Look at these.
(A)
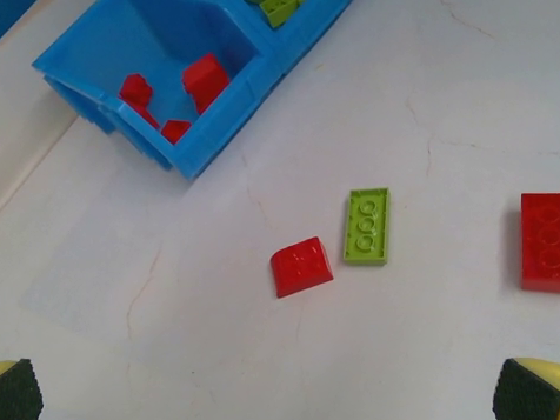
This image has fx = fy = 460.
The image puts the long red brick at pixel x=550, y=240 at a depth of 30.2 cm.
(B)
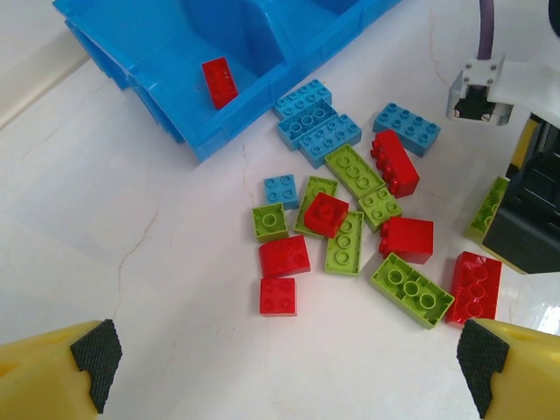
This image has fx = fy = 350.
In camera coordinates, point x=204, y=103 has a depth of 43.8 cm.
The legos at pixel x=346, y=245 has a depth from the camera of 33.2 cm.
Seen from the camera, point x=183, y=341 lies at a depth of 32.1 cm.
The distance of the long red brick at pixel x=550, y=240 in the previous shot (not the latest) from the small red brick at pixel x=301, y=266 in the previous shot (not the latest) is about 16.8 cm.
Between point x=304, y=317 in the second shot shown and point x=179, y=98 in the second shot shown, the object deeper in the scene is point x=179, y=98 in the second shot shown.
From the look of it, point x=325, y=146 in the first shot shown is 43.8 cm from the camera.
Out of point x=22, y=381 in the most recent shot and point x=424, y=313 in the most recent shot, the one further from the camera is point x=424, y=313 in the most recent shot.
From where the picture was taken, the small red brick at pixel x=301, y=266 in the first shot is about 36.0 cm away.
